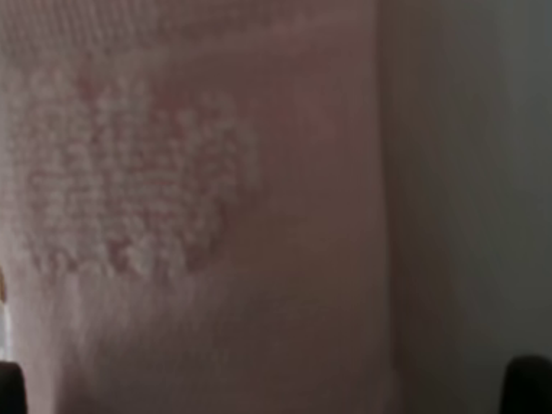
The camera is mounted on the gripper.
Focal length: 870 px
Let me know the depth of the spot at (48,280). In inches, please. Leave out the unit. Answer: 4.6
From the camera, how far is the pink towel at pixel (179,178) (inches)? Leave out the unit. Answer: 4.1
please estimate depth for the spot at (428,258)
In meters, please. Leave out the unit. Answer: 0.127
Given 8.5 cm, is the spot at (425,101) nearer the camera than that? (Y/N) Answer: N.
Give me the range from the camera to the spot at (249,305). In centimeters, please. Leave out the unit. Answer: 10.6
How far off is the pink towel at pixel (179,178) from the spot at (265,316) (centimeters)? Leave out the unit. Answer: 2.0
